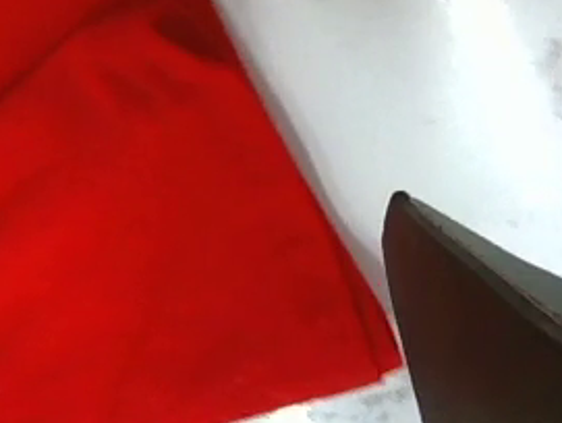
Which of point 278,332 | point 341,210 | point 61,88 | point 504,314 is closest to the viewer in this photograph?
point 504,314

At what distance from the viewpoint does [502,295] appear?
103 millimetres

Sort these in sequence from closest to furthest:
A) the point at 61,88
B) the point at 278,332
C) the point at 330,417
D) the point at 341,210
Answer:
the point at 61,88 < the point at 341,210 < the point at 278,332 < the point at 330,417

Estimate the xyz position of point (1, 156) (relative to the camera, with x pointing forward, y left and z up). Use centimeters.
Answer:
(21.7, 7.7, 1.5)

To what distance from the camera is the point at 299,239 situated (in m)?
0.229

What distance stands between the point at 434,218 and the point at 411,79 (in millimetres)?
78

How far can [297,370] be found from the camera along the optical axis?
255 millimetres

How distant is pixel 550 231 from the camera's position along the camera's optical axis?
0.742ft

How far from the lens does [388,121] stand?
210 mm

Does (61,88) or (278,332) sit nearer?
(61,88)

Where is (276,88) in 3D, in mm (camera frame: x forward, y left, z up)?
(206, 1, 31)

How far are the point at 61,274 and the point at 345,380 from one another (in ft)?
0.298

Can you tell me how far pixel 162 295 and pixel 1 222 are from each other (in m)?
0.052

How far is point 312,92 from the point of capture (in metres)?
0.206

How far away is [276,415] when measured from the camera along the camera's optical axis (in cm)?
26.9

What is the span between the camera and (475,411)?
11.3cm

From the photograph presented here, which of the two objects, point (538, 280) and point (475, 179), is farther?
point (475, 179)

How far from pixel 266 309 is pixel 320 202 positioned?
0.127 ft

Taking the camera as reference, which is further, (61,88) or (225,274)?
(225,274)

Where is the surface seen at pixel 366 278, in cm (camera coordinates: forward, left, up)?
(23.7, -2.3, -1.8)

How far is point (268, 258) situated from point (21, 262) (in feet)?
0.240

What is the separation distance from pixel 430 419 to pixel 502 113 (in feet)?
0.322

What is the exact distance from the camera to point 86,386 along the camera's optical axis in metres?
0.262
